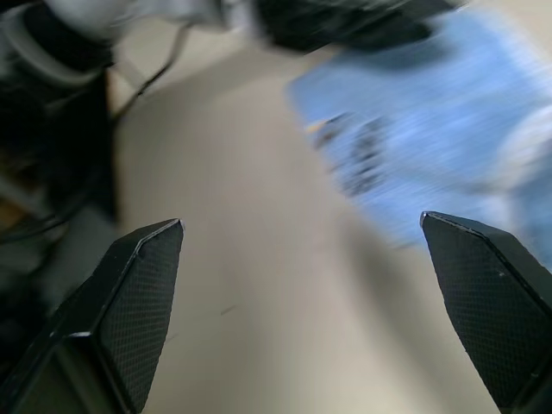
The point at (490, 53) has a depth from the camera of 20 cm.
The 3D distance between the point at (383, 128) and the point at (24, 80) comes to 27 cm.
For the point at (78, 87) versus the point at (304, 236), the deeper object is the point at (78, 87).
The picture puts the point at (28, 50) at a depth of 25 cm.
